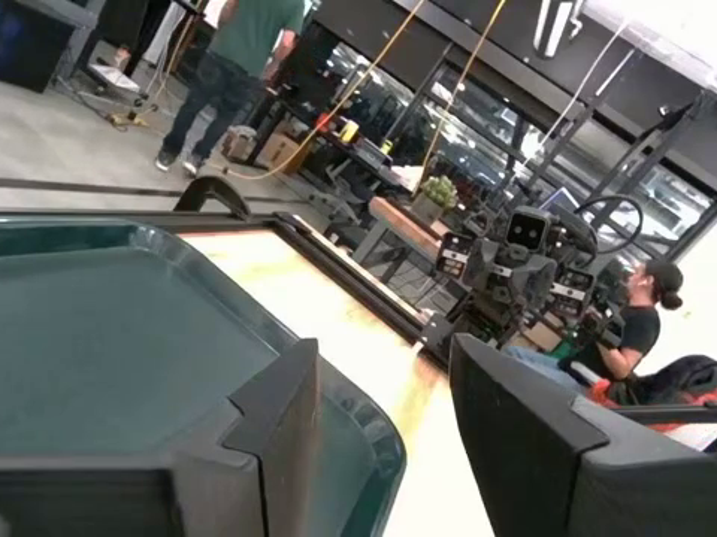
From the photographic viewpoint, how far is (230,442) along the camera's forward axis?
0.059 metres

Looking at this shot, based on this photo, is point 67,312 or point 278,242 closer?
point 67,312

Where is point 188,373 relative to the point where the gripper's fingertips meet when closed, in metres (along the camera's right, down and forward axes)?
(-0.140, 0.063, 0.267)

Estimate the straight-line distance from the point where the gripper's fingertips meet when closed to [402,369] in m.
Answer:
0.559

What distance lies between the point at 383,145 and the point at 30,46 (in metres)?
2.845

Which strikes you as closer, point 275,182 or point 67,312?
point 67,312

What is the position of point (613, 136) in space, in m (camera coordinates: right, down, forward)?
(2.293, -1.192, 4.446)

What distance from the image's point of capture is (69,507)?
0.035 meters

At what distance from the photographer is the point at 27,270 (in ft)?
1.177

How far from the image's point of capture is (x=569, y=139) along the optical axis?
4.498 meters

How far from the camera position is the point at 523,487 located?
73 mm

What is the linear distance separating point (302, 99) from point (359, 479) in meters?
4.572

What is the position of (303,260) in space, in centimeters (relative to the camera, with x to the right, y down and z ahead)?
(-8.8, -1.3, 77.4)

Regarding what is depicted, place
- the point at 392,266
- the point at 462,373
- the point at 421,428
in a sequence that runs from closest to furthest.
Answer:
1. the point at 462,373
2. the point at 421,428
3. the point at 392,266

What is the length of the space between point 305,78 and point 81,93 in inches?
76.44

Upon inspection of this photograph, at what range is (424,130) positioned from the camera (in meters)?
4.604

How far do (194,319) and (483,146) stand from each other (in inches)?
177.49

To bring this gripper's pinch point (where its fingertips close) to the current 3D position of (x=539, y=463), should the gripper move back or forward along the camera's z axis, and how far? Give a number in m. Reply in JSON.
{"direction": "back", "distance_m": 0.042}

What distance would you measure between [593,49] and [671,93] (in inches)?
30.28

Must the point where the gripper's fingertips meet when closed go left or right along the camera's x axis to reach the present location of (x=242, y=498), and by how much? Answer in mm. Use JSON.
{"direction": "left", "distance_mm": 18}

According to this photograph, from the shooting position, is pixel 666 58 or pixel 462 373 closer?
pixel 462 373

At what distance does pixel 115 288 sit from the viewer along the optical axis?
0.407 meters

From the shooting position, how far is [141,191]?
2.827 metres

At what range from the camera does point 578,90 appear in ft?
14.623

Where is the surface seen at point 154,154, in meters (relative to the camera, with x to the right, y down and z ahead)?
(-1.515, -0.847, 3.526)

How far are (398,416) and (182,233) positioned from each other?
13.02 inches

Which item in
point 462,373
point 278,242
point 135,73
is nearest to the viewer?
point 462,373
